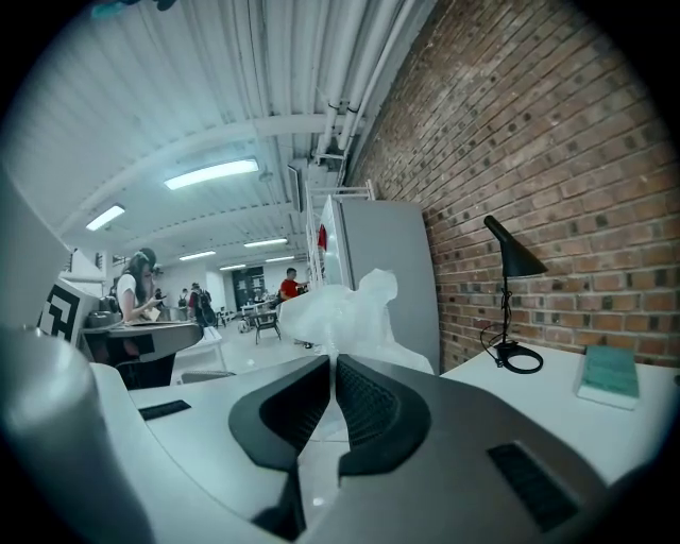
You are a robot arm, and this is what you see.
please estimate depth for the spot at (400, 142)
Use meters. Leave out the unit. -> 0.937
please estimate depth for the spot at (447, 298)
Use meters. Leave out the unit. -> 0.811
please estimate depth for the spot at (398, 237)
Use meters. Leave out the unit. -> 0.794
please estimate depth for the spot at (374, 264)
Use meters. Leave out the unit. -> 0.754
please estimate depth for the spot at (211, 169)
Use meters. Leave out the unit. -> 1.270
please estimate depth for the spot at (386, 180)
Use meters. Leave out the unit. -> 1.230
